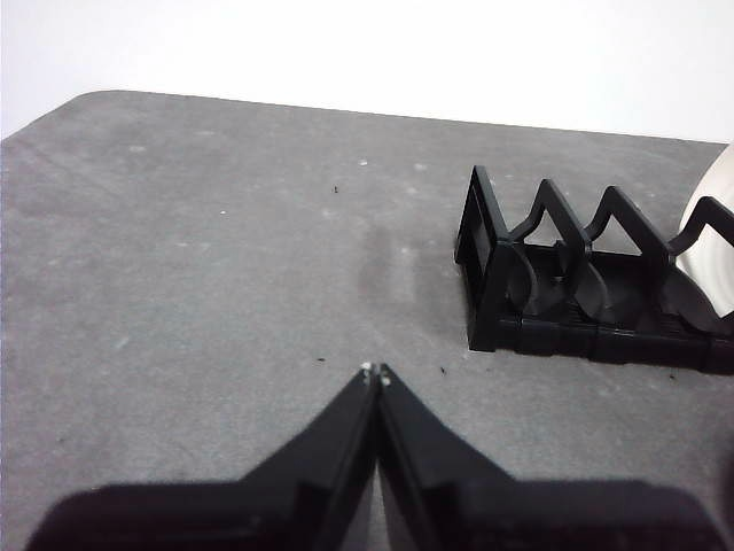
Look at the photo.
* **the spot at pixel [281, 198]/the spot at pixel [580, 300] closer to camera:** The spot at pixel [580, 300].
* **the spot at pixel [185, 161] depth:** 52.7 cm.
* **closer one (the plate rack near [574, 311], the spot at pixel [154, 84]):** The plate rack near [574, 311].
